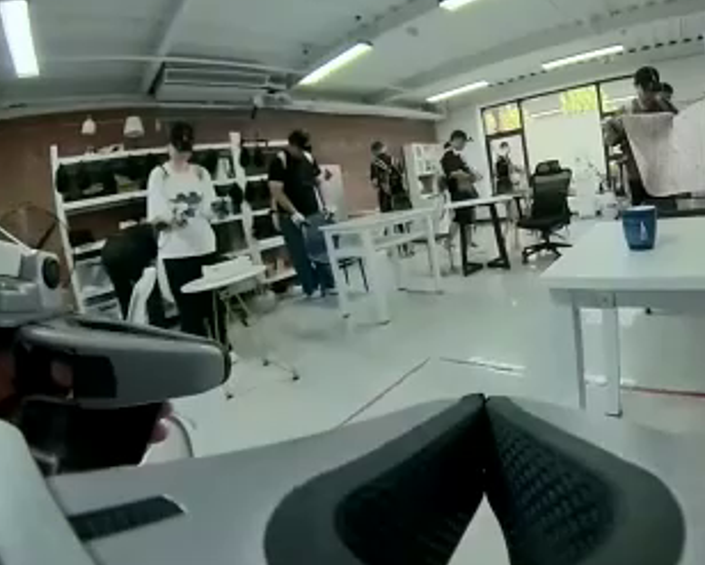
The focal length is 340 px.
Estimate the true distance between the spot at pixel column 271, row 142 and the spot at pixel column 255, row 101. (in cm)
about 65.1 cm
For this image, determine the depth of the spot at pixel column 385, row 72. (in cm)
about 524.4 cm
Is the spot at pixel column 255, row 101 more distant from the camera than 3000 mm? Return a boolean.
true
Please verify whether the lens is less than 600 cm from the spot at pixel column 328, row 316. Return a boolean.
true
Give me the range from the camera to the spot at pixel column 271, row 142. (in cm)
about 493.3 cm
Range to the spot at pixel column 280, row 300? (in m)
about 4.537 m
